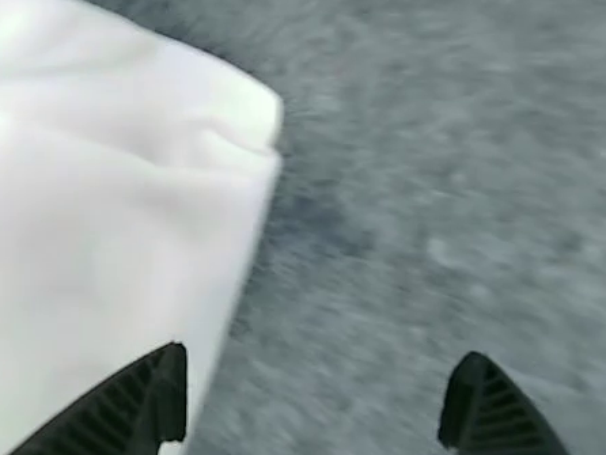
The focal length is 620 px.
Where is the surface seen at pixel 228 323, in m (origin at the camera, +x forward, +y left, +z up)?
(0.200, 0.024, -0.032)

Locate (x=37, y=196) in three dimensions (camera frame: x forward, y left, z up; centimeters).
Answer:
(20.5, 9.1, 1.1)

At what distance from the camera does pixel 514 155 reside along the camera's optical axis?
0.212m

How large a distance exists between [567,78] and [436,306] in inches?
3.46

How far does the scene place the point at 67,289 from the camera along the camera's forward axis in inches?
7.79

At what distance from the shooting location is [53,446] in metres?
0.091

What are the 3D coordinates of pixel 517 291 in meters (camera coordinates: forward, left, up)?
(0.198, -0.066, -0.020)

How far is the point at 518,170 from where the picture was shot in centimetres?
21.0

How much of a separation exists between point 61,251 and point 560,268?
0.525 ft

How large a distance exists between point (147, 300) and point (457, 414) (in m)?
0.115

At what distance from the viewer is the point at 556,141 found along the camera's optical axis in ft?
0.692

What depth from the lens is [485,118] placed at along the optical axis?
21.6cm

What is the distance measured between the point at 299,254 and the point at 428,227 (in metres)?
0.043

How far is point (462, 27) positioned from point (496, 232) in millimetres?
74

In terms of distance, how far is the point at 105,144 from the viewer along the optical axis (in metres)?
0.209

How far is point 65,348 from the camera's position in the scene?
193 millimetres

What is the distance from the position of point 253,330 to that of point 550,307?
91 mm

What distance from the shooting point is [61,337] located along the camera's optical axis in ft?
0.637
